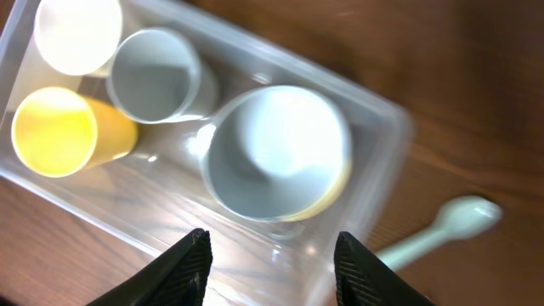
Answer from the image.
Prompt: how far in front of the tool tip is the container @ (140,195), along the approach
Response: 200 mm.

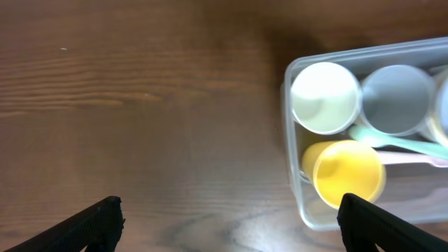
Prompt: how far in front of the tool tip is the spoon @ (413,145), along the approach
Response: 200 mm.

